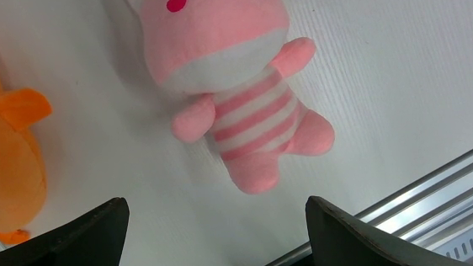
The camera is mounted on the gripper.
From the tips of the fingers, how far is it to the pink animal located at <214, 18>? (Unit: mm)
My estimate: 130 millimeters.
